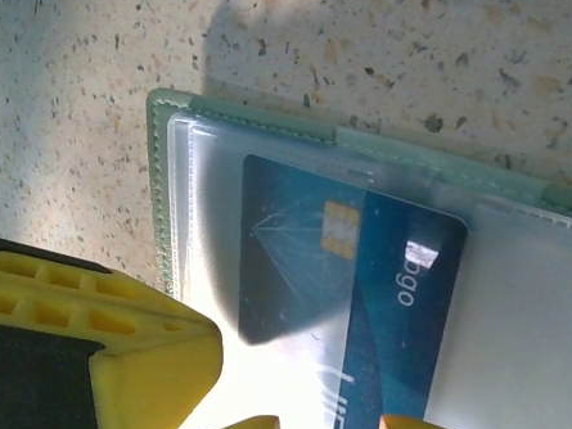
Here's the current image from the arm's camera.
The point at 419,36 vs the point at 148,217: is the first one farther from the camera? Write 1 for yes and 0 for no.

0

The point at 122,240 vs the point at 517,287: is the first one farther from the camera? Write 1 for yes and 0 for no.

1

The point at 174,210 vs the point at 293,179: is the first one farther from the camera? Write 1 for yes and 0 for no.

1

